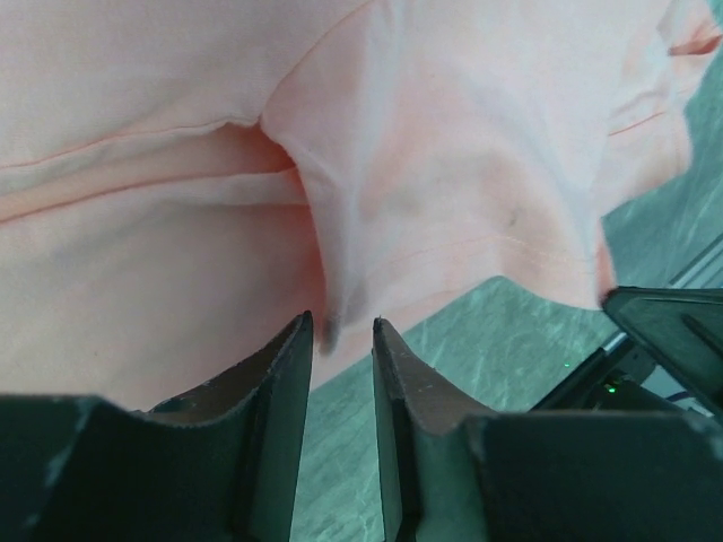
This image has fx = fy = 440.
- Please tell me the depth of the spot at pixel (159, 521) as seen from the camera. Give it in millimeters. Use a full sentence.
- The estimated depth of the spot at pixel (159, 521) from the camera is 46 mm.
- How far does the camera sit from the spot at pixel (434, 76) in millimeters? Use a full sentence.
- From where the picture was taken, the spot at pixel (434, 76) is about 155 mm away.
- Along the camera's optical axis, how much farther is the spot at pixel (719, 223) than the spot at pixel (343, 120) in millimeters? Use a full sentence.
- With the spot at pixel (343, 120) set to zero depth, the spot at pixel (719, 223) sits at 275 mm.
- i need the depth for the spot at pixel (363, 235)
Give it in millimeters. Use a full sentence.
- The camera sees the spot at pixel (363, 235) at a depth of 158 mm.
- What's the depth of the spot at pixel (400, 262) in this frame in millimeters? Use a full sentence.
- From the viewpoint of this photo, the spot at pixel (400, 262) is 178 mm away.
